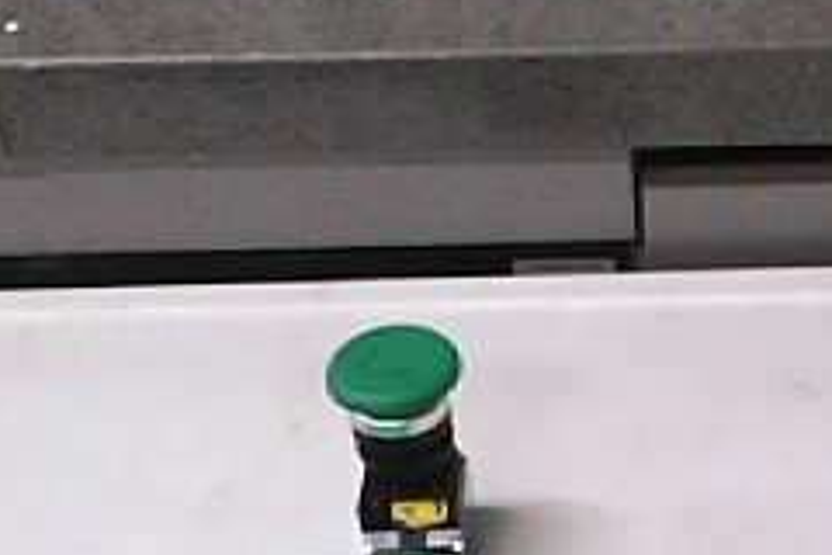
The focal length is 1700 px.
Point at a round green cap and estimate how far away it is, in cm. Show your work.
Location: (390, 369)
Endpoints: (327, 372), (459, 372)
Apparent span = 459 - 327 = 132 px
Actual span: about 3.7 cm
Distance from the camera = focal length * actual span / apparent span = 1700 * 3.7 / 132 = 47.7 cm
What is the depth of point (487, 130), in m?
0.601
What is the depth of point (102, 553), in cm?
53.5
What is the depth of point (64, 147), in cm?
61.0
